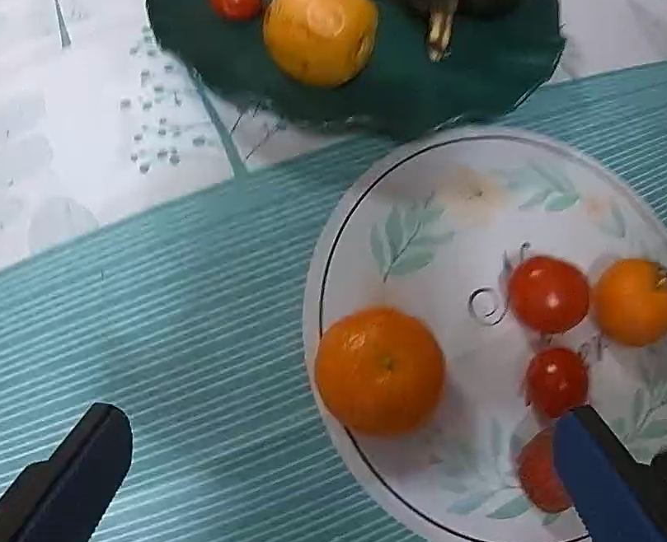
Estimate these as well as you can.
Give me the range from the camera to pixel (298, 352). Give it in cm. Reply in plain English.
=> Close to 19.5 centimeters.
how far pixel (298, 352) from pixel (129, 60)
Give it in cm. Reply in plain English.
=> Looks like 18.4 centimeters.
Please compute the straight-line distance between pixel (483, 401) and pixel (190, 486). Give it in cm. Reply in plain English.
=> My estimate is 11.9 centimeters.
